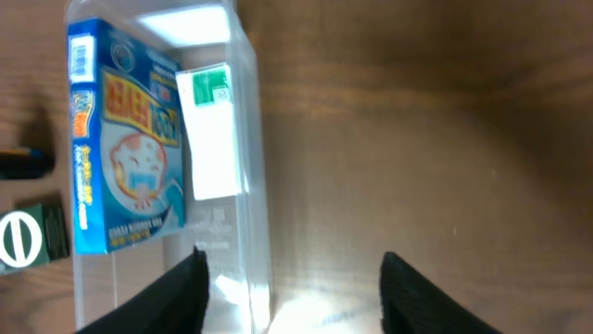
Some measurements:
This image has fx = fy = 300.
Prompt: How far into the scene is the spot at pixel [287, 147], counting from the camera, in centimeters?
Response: Approximately 29.9 centimeters.

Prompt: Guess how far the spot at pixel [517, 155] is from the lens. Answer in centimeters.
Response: Approximately 26.9 centimeters.

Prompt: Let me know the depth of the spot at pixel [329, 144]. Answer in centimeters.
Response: Approximately 29.3 centimeters.

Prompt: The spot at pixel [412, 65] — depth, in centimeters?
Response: Approximately 28.4 centimeters.

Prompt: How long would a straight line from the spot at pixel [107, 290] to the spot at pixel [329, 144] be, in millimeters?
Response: Approximately 286 millimeters.

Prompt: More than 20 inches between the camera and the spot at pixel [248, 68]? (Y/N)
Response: N.

